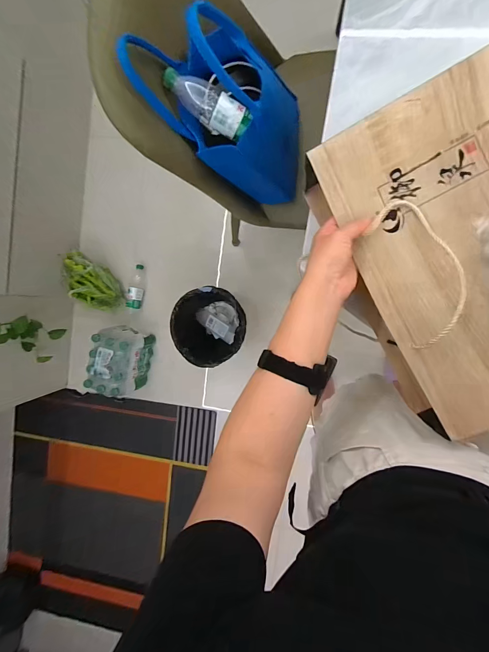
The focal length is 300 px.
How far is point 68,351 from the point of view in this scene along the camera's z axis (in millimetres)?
1298

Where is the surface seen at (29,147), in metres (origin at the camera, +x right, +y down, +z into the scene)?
(-0.812, -0.676, 1.151)

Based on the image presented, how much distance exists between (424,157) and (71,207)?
1.454 m

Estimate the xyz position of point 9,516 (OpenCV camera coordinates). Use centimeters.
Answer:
(-100.7, 81.7, 130.4)

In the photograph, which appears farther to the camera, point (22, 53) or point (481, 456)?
point (22, 53)

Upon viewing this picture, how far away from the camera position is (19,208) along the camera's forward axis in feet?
3.695

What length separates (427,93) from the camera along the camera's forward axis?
0.354 meters

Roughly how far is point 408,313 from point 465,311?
0.064 metres

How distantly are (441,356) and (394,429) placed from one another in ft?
0.410

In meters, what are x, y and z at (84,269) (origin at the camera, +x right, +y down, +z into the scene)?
(-0.647, -0.227, 1.233)

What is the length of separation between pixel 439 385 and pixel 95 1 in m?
0.755

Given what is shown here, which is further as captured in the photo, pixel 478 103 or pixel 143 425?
pixel 143 425

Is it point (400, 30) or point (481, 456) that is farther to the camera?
point (400, 30)

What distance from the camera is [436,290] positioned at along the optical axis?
1.259 ft

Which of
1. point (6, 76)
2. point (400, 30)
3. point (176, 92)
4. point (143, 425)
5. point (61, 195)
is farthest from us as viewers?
point (143, 425)

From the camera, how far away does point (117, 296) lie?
1.259 meters

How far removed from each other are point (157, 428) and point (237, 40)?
1581mm

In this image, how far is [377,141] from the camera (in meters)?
0.366

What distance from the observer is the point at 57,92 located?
1.237m

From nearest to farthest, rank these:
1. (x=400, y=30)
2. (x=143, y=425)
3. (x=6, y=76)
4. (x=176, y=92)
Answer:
(x=400, y=30)
(x=176, y=92)
(x=6, y=76)
(x=143, y=425)

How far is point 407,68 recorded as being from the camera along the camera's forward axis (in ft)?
1.530

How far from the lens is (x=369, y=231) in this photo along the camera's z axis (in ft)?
1.267

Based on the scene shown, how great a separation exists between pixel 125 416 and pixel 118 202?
982mm
